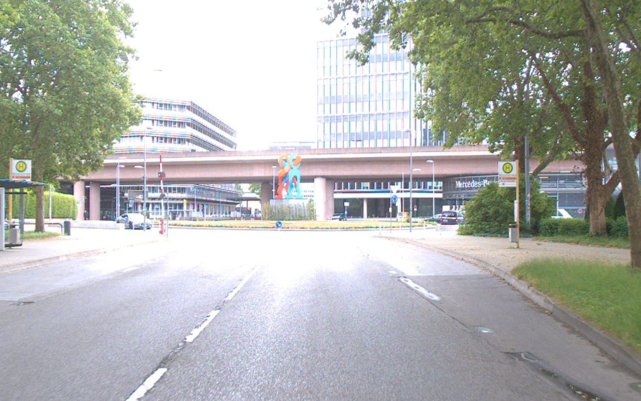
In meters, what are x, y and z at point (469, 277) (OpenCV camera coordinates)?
(3.84, 1.91, 19.88)

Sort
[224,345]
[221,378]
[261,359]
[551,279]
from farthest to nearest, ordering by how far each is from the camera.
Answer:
1. [551,279]
2. [224,345]
3. [261,359]
4. [221,378]

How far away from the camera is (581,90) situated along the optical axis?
4422 cm

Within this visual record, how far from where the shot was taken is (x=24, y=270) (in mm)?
22679

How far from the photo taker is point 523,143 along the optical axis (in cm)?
5264

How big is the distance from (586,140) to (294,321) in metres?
31.4

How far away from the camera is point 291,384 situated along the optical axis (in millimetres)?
7173

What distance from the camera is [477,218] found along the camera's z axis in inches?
2100

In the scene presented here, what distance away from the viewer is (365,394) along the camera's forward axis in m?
6.67

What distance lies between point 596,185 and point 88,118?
2915cm

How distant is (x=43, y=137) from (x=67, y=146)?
7.29 ft

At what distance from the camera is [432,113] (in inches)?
2055

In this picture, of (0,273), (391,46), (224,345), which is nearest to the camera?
(224,345)

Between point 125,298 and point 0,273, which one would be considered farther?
point 0,273

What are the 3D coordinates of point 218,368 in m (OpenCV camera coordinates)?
(-1.03, 1.62, 7.77)

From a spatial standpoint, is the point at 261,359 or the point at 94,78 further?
the point at 94,78

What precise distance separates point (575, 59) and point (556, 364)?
124 ft

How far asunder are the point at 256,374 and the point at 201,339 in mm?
2140

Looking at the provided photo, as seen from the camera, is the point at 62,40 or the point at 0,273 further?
the point at 62,40

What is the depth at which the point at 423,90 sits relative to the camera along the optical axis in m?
51.8

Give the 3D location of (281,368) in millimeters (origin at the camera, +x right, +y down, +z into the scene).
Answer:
(-391, 1607, 7722)

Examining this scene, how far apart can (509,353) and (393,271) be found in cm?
1345

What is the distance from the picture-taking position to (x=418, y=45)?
23.6 metres
